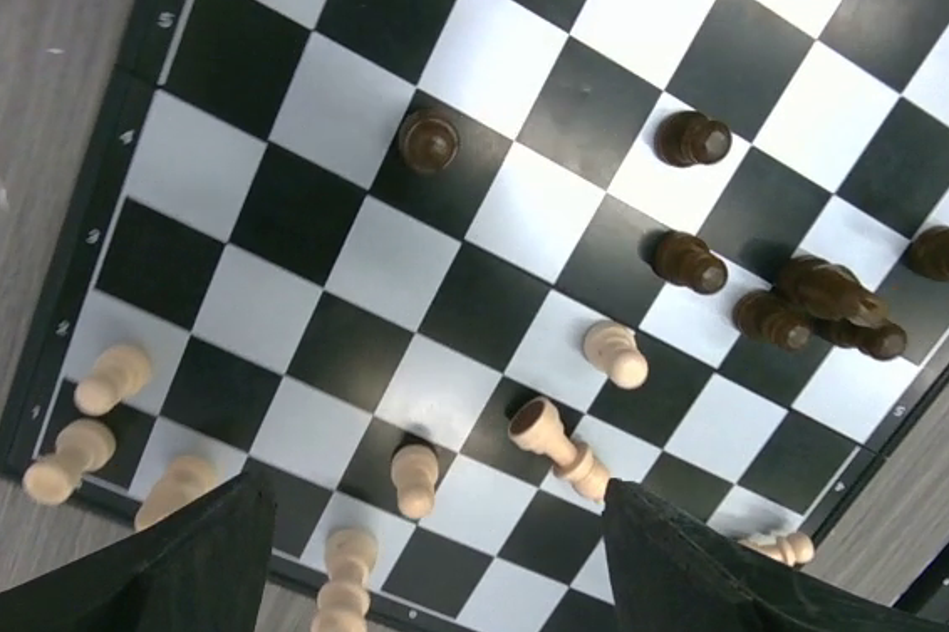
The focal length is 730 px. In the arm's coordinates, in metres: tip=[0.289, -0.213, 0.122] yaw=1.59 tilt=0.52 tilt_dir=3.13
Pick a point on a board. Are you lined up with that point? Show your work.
Board: at (357, 300)
Spot straight below the gripper: (432, 358)
Offset right in the picture ≈ -0.023 m
Offset up in the picture ≈ 0.018 m
Picture right, in the arm's axes = (cos(yaw), sin(yaw)) = (cos(1.59), sin(1.59)) = (-0.019, 1.000)
Picture up, in the arm's axes = (-sin(yaw), cos(yaw)) = (-1.000, -0.019)
Move = offset right · picture right + offset up · picture up = -0.023 · (-0.019, 1.000) + 0.018 · (-1.000, -0.019) = (-0.018, -0.023) m
Target = tip + move = (0.289, -0.213) + (-0.018, -0.023) = (0.271, -0.236) m
Length of the move = √((-0.018)² + (-0.023)²) = 0.029 m
Lined up (within 0.02 m)? 0.029 ≥ 0.02, so no
